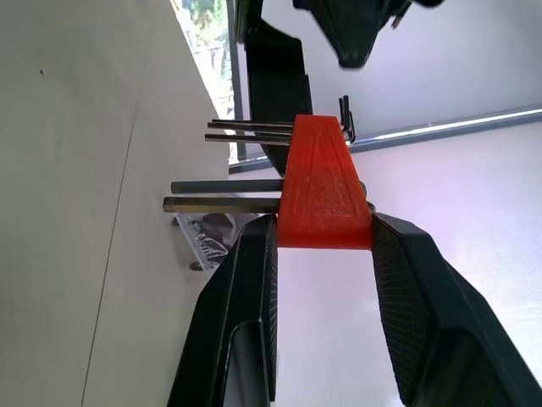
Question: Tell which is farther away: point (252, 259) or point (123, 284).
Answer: Point (123, 284)

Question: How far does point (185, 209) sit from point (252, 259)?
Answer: 4.2cm

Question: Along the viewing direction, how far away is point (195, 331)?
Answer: 6.1cm

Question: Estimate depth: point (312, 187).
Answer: 10.4cm

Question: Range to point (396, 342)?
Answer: 7.5cm

